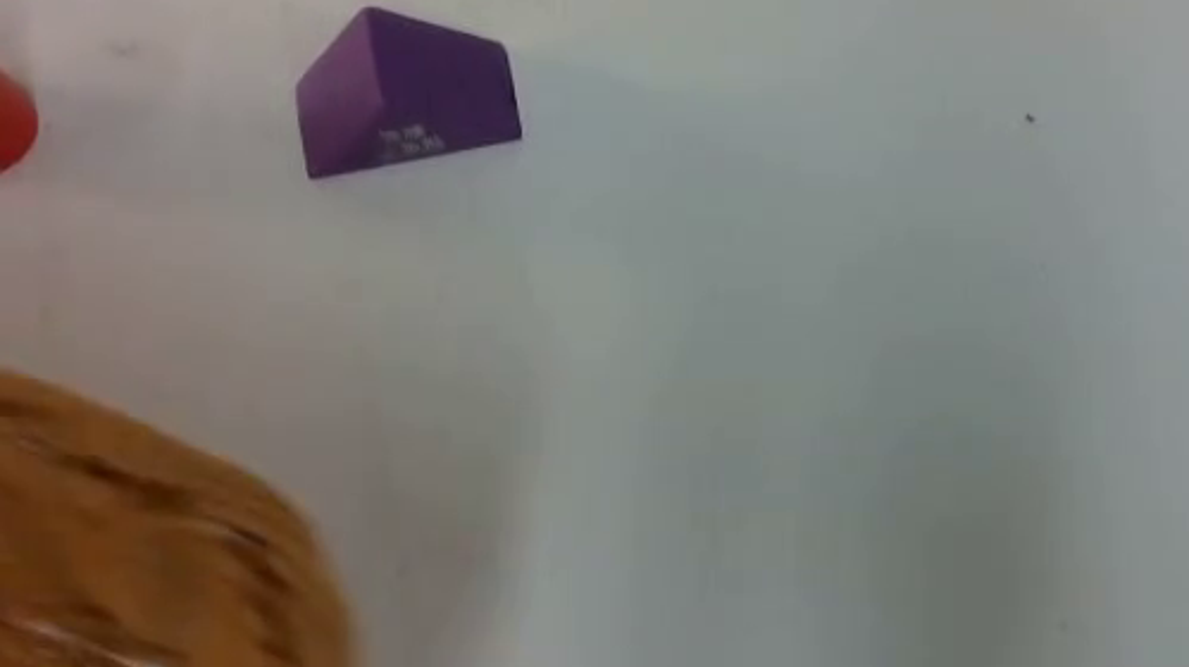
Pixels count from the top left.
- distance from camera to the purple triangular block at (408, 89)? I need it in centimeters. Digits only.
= 37.0
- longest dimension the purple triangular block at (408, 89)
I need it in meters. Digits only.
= 0.059
